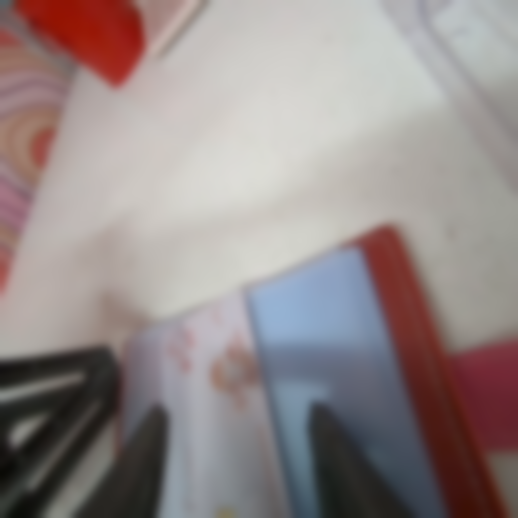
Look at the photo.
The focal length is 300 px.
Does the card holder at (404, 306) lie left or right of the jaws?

Right

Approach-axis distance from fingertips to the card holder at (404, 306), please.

Around 0.012 metres

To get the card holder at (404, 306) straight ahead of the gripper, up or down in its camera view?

Up

